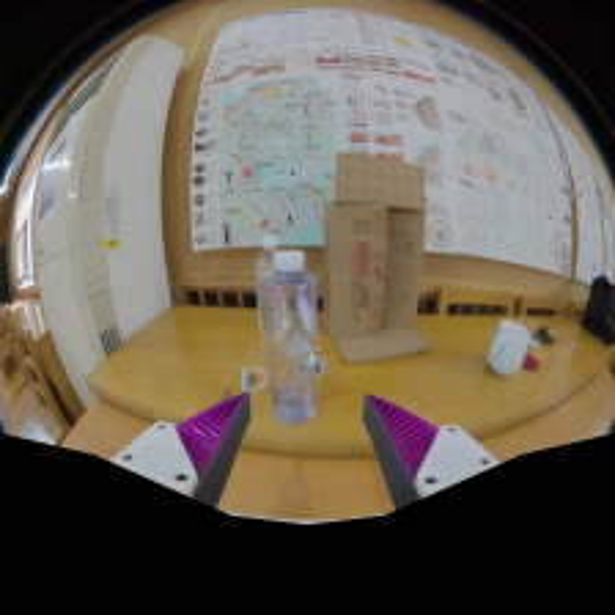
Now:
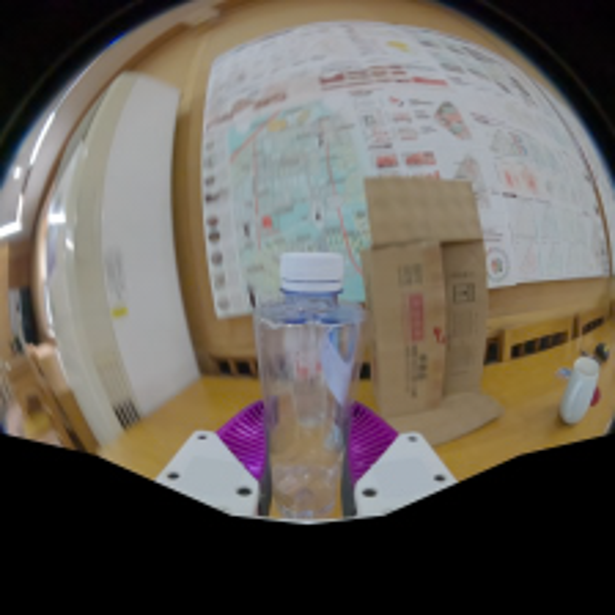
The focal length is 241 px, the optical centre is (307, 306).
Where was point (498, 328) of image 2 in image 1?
[436, 286]
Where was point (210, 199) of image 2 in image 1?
[199, 148]
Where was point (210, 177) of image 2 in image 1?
[201, 128]
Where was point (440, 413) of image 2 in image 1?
[378, 338]
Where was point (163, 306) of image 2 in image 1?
[147, 240]
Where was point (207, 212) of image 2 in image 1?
[195, 159]
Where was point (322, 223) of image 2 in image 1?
[295, 179]
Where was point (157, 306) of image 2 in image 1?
[143, 239]
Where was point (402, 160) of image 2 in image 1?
[372, 138]
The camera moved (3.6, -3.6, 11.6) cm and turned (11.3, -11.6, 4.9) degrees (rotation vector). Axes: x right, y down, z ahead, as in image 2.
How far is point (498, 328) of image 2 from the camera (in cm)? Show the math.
Match in image 1: (436, 286)
Lens distortion: too large to triangulate
Estimated depth ≈ 48.8 cm
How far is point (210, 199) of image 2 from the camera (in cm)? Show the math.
Match in image 1: (199, 148)
Lens distortion: too large to triangulate
Estimated depth ≈ 62.6 cm
